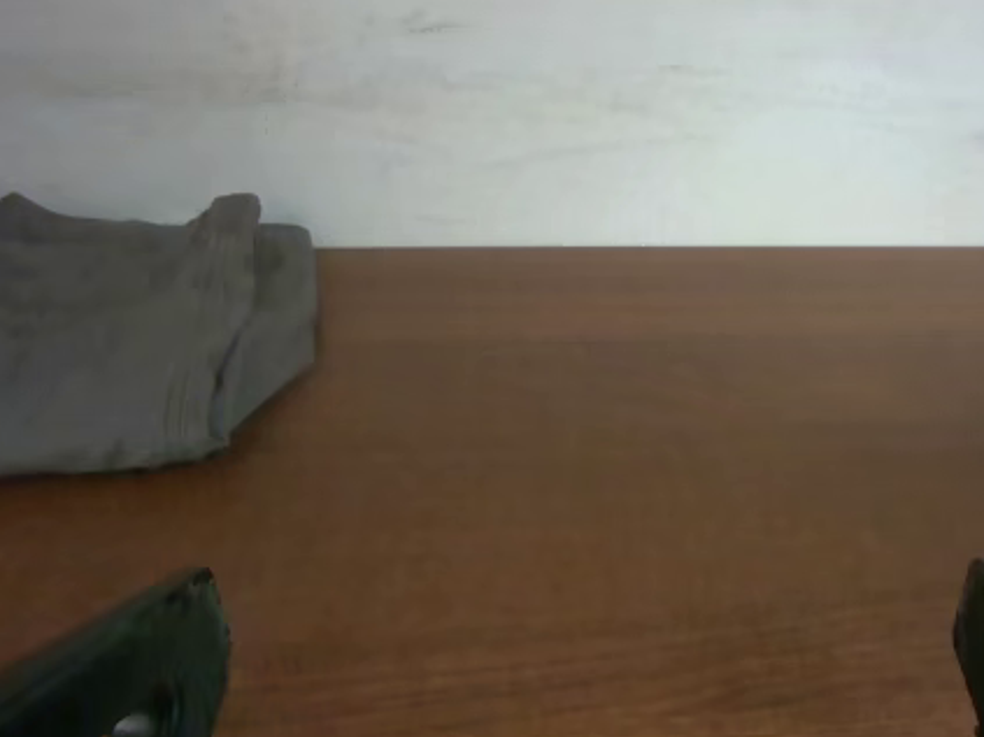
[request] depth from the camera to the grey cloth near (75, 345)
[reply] 41.6 centimeters
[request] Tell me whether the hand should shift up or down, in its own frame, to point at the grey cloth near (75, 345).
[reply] down
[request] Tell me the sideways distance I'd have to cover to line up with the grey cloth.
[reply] left 29.0 centimeters
